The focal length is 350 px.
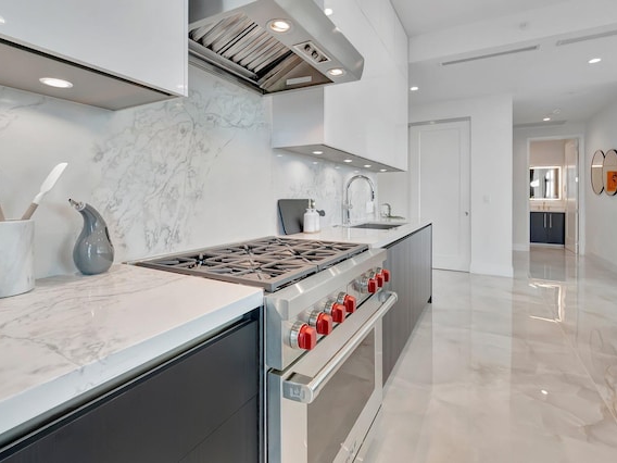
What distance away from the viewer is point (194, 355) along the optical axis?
2.08 ft

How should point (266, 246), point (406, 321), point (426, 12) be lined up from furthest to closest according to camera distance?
point (426, 12) → point (406, 321) → point (266, 246)

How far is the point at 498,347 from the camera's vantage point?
252 cm

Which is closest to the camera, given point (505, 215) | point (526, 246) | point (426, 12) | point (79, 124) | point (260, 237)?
point (79, 124)

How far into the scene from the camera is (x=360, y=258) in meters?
1.37

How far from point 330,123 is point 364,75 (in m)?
0.67

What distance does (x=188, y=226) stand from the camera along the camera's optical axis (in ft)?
4.61

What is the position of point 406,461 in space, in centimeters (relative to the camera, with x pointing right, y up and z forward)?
(41, -95, 143)

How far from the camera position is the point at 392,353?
79.0 inches

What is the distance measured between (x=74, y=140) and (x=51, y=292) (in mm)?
484

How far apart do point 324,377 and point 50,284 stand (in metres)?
0.75

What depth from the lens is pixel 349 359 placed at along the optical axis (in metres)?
1.19

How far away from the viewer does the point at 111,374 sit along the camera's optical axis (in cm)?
49

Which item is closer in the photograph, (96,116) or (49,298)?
(49,298)

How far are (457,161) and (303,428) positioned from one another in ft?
16.8

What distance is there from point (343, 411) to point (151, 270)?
2.57ft

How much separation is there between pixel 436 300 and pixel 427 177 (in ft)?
7.92

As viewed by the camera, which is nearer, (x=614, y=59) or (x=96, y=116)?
(x=96, y=116)

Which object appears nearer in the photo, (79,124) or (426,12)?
(79,124)

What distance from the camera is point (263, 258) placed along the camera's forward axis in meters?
1.24

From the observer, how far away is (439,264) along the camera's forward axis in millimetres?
5406

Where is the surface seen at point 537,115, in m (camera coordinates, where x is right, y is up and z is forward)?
(4.03, 2.04, 6.11)

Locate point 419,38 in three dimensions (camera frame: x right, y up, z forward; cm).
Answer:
(116, 201, 361)
